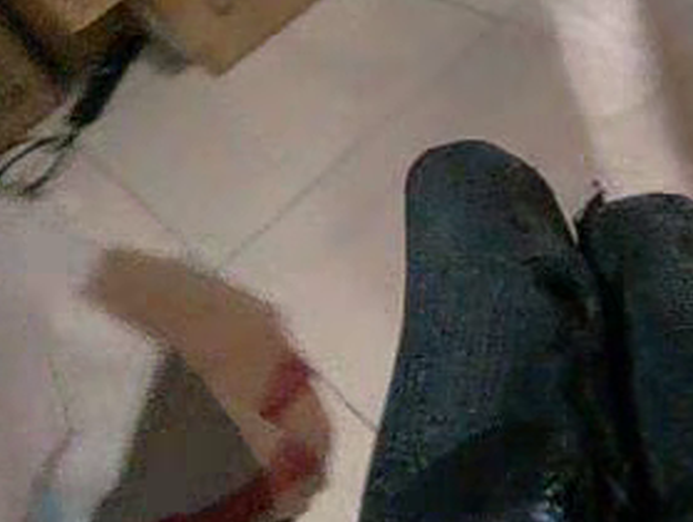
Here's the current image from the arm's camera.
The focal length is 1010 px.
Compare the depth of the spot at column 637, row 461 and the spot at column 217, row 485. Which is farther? spot at column 217, row 485
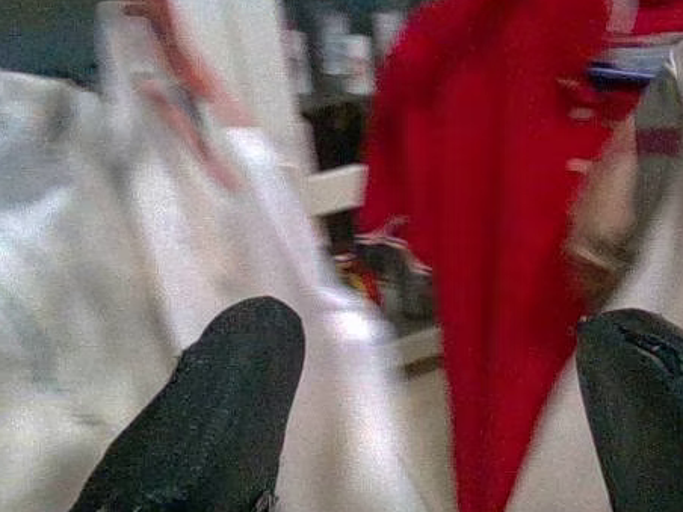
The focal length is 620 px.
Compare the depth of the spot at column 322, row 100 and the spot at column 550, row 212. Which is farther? spot at column 322, row 100
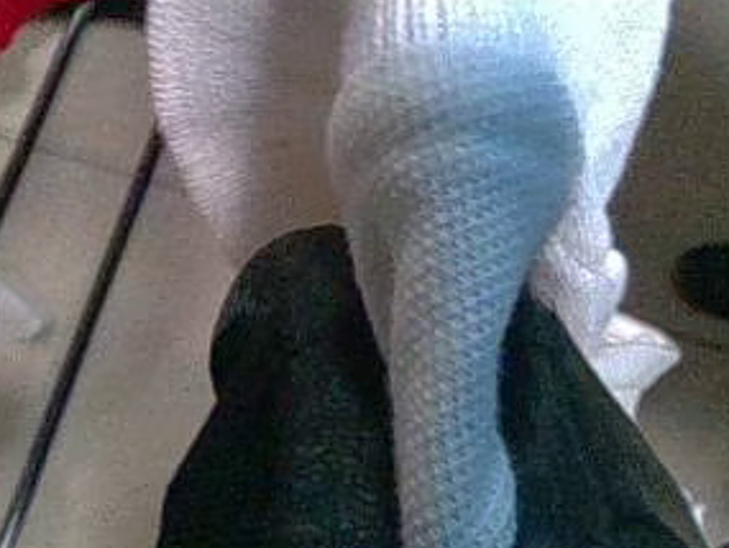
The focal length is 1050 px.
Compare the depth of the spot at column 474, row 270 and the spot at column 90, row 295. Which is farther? spot at column 90, row 295
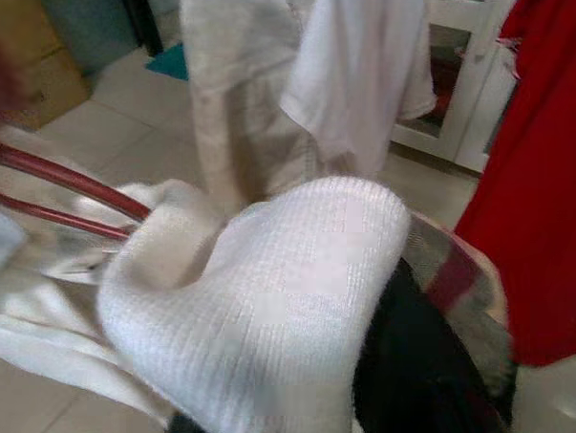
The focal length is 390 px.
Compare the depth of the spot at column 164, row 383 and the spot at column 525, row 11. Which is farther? spot at column 525, row 11
